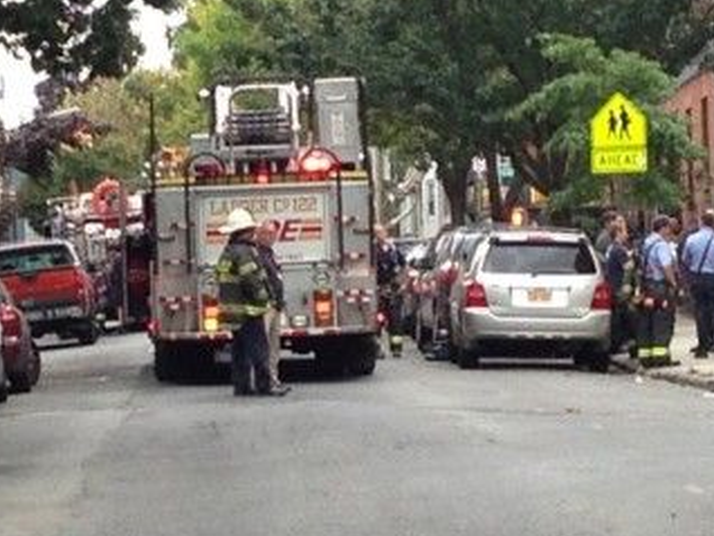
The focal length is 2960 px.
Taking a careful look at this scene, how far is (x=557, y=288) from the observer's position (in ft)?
110

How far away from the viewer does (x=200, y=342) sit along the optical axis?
31.1 metres

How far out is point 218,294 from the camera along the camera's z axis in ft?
97.0

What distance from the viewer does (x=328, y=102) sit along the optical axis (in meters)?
35.7

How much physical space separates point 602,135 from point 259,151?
4.40m

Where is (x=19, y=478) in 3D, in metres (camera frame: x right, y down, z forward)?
(-2.27, 1.42, 19.85)

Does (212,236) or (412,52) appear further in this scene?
(412,52)

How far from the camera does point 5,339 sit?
32497 millimetres

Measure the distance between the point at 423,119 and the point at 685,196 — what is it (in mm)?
8068

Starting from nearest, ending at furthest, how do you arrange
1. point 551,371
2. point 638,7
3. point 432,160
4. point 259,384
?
point 259,384 → point 551,371 → point 638,7 → point 432,160

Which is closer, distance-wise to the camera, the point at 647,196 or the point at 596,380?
the point at 596,380

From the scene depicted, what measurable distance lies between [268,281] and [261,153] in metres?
4.77

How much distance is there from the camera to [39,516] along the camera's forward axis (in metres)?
16.8

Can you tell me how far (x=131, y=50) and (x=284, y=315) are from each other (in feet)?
58.0

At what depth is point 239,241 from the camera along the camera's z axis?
28524 mm

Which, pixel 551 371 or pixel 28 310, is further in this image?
pixel 28 310

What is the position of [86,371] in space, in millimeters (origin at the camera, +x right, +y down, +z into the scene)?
(-3520, 1345, 38457)

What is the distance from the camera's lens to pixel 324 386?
100.0ft

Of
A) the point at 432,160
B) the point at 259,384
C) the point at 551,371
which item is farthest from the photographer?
the point at 432,160

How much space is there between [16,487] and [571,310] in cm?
1508

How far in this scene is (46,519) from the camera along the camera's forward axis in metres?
16.7

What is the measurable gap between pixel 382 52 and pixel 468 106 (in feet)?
5.47

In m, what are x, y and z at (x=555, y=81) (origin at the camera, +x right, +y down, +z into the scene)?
(2.75, -2.58, 41.05)
